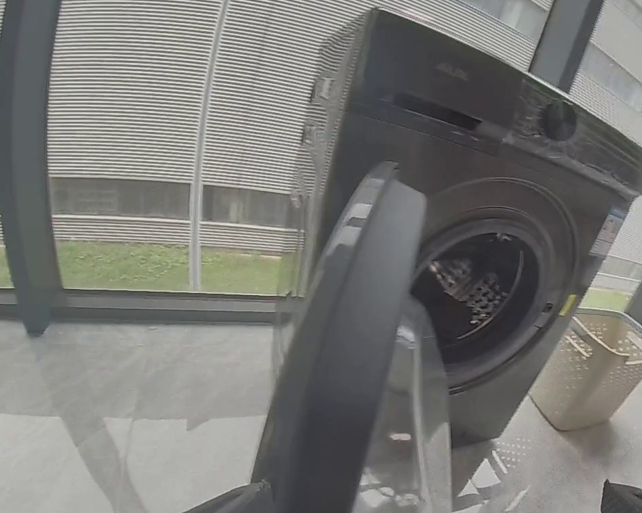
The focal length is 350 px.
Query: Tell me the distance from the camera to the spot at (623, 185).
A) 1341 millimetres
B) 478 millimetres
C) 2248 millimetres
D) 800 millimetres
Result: B
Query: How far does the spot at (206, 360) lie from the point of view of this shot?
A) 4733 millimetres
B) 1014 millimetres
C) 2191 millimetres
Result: B
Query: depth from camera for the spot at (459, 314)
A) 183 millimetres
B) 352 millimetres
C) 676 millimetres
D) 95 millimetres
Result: C
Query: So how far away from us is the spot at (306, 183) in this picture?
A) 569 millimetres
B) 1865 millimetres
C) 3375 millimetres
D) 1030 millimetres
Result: A
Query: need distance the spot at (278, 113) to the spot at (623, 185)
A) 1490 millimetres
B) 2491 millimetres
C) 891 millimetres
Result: C
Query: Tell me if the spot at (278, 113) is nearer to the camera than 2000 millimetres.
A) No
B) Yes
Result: B
